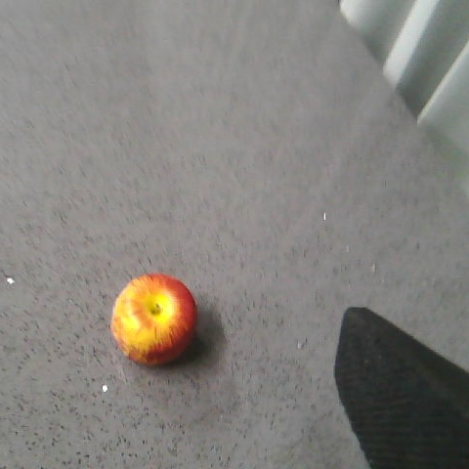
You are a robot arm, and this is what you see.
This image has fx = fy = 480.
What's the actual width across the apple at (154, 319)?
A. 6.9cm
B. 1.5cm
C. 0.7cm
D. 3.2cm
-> A
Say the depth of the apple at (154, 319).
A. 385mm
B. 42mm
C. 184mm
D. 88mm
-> A
